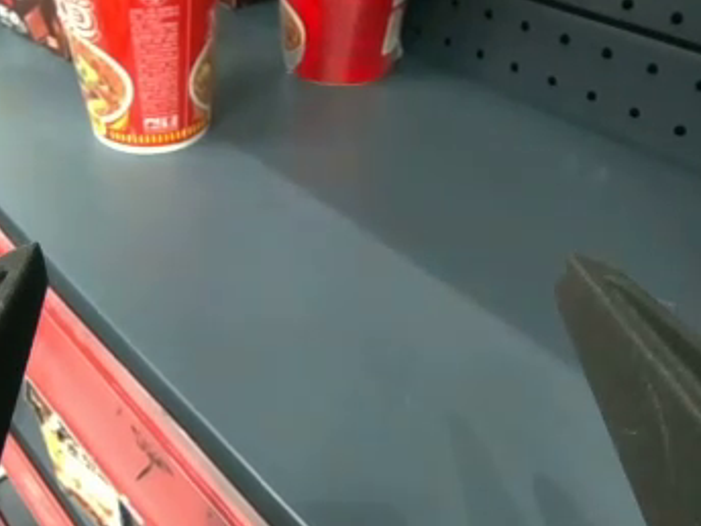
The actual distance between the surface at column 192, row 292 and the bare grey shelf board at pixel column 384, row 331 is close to 88 millimeters.
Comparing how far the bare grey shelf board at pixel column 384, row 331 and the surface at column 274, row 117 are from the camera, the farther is the surface at column 274, row 117.
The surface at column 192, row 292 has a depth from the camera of 300 millimeters.
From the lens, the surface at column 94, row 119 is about 378 millimeters away.
